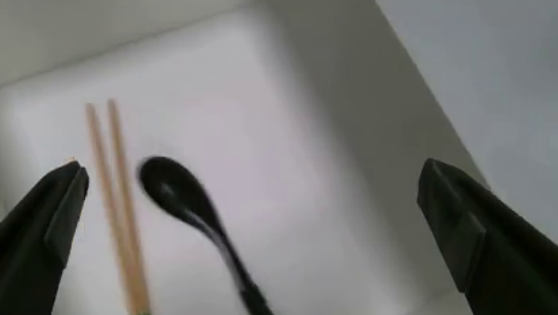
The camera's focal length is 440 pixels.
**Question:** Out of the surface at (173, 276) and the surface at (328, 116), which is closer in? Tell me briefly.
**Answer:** Looks like the surface at (173, 276).

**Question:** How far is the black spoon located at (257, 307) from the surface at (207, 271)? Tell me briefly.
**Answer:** Just about 4.3 cm.

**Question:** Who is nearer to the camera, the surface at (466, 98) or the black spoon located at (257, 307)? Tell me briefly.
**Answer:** The surface at (466, 98) is nearer.

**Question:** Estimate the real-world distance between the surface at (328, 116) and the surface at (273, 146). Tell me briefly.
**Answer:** I'd say 5.1 cm.

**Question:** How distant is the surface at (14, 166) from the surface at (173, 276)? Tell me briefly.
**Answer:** That's roughly 13.8 cm.

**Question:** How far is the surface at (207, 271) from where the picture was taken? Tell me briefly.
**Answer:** Approximately 30.5 cm.

